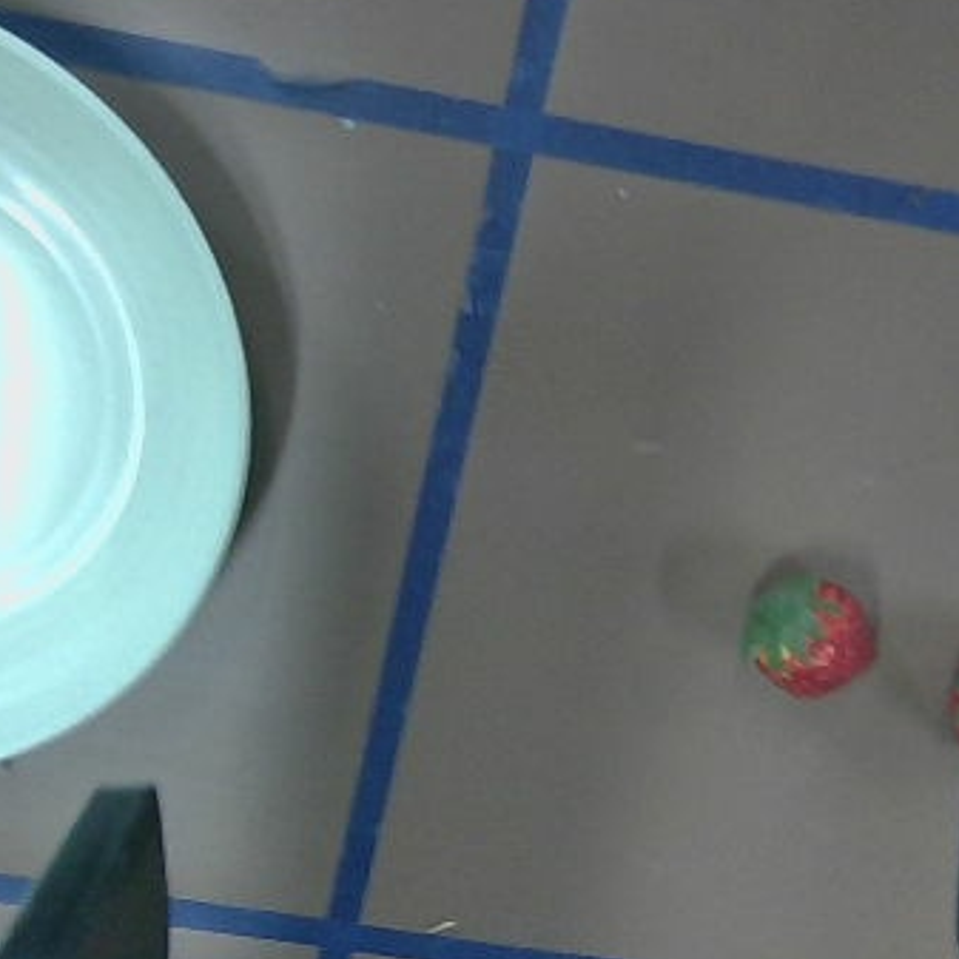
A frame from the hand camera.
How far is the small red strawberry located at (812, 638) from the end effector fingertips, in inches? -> It's 7.7 in.
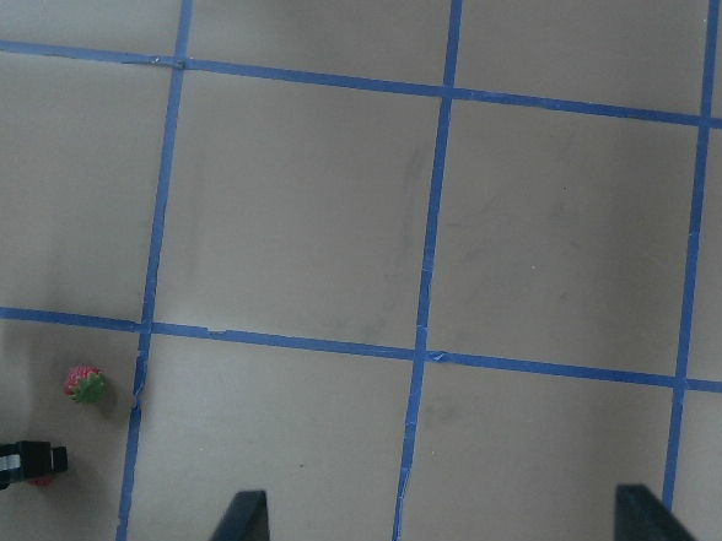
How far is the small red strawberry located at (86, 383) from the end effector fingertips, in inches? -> It's 16.3 in.
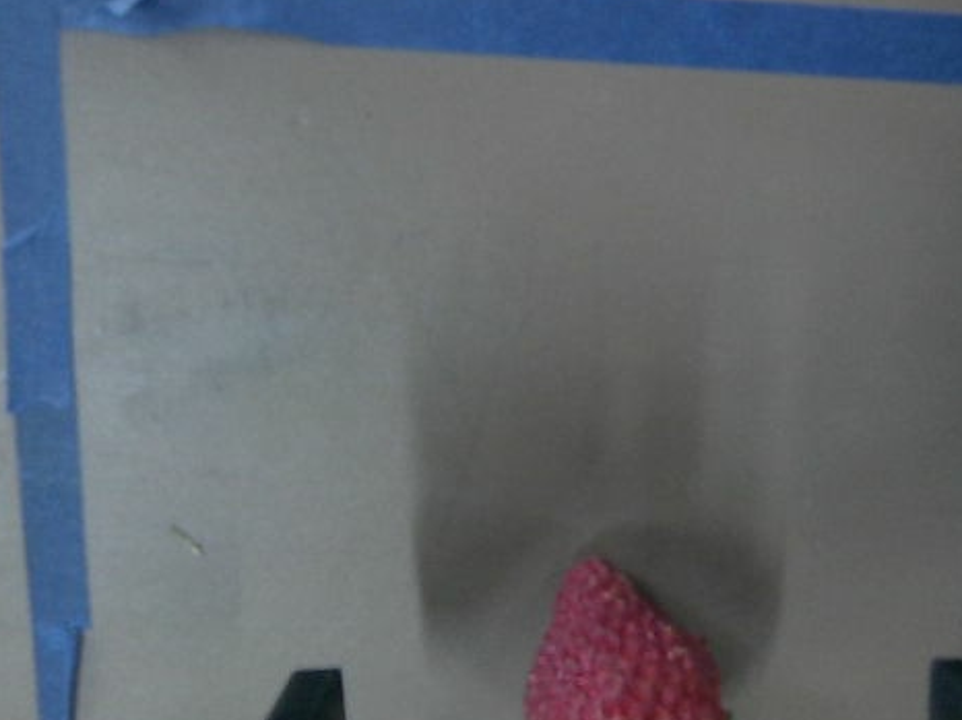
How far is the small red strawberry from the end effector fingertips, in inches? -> It's 0.9 in.
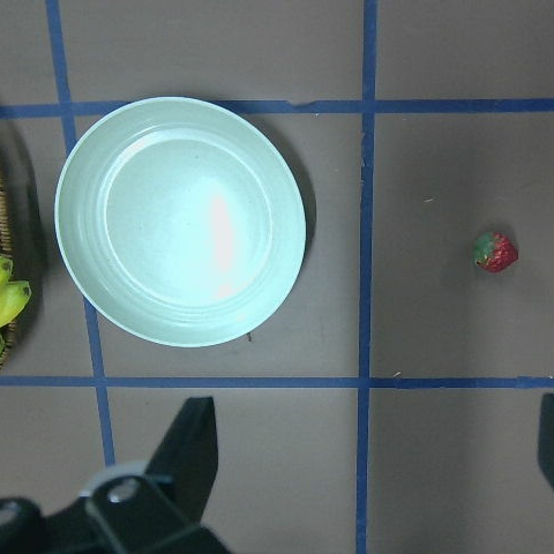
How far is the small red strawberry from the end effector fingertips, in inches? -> It's 11.5 in.
